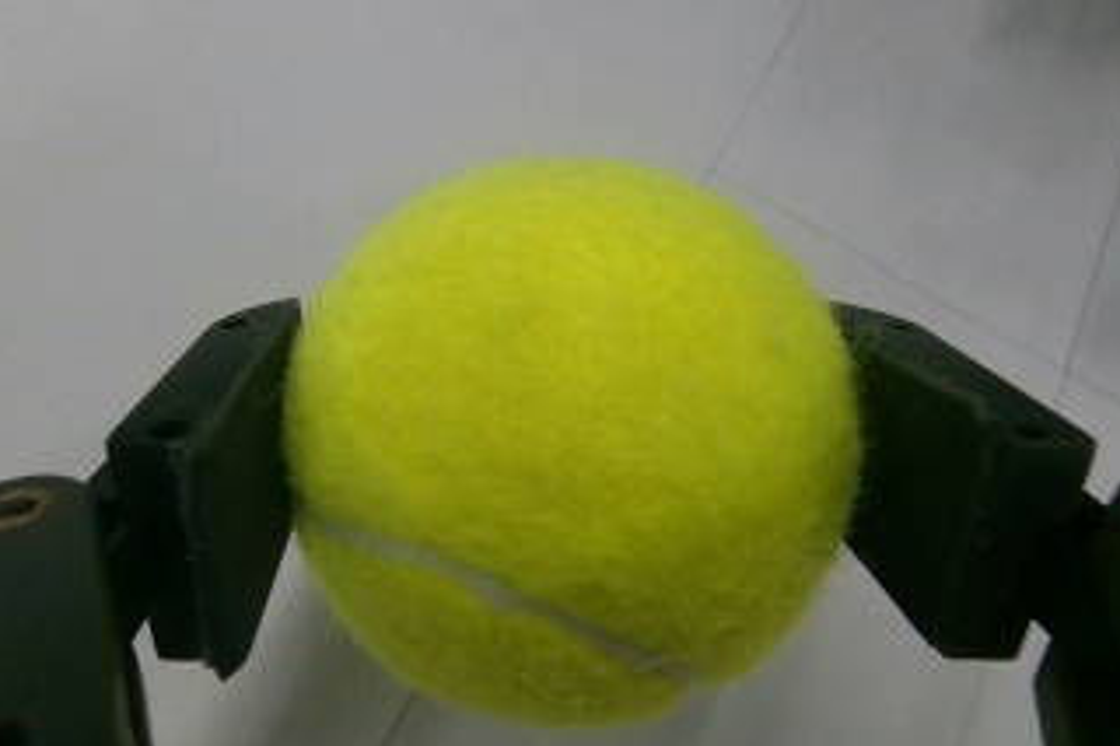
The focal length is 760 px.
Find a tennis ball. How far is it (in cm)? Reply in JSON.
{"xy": [572, 415], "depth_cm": 7.7}
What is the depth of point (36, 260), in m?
0.143
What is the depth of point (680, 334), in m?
0.079
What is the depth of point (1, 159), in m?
0.149
